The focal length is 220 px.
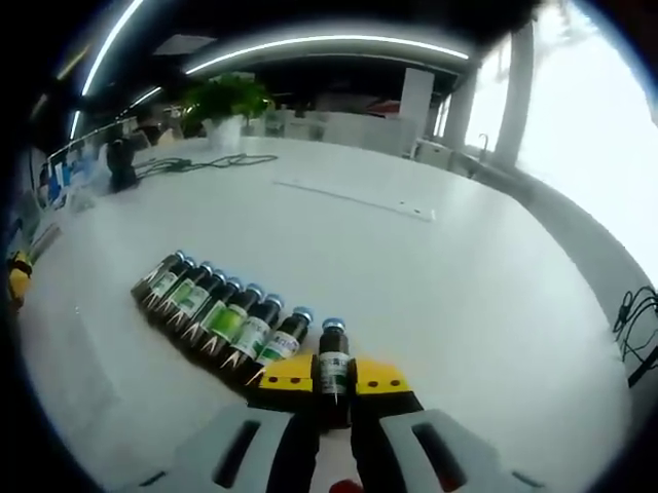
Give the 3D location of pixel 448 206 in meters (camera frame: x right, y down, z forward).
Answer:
(0.225, -0.092, 0.400)

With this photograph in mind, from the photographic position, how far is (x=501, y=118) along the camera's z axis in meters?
1.700

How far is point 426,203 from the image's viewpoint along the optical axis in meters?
0.387

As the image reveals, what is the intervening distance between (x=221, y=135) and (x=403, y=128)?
3.800ft

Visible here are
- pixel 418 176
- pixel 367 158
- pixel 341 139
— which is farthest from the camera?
pixel 341 139

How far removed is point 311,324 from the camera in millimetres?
140

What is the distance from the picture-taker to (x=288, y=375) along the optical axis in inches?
3.24

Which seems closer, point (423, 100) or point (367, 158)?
point (367, 158)

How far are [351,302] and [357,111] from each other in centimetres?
520.4

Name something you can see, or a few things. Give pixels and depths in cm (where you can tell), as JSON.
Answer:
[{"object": "potted plant", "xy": [223, 102], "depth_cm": 54.2}, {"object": "black cable", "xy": [211, 161]}, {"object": "white table", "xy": [432, 299], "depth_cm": 18.5}]

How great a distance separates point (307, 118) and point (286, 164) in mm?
3985

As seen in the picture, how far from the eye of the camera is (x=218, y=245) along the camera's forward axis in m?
0.211

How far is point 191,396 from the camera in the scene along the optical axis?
87mm

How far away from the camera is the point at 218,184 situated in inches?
14.36

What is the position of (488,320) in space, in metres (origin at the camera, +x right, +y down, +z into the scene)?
(0.144, 0.067, 0.165)

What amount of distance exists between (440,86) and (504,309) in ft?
18.398

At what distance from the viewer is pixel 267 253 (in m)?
0.213

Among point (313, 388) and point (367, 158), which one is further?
point (367, 158)
